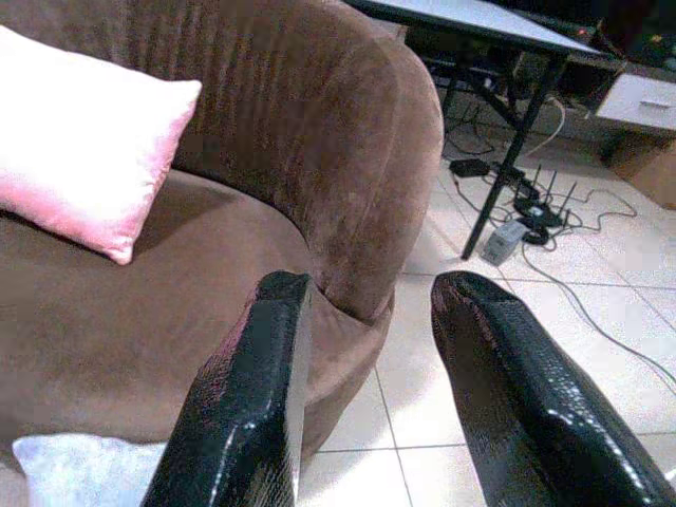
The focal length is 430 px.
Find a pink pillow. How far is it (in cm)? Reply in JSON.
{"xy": [92, 127], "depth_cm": 57.3}
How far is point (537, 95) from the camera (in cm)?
112.7
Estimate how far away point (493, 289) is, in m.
0.082
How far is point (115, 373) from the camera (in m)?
0.490
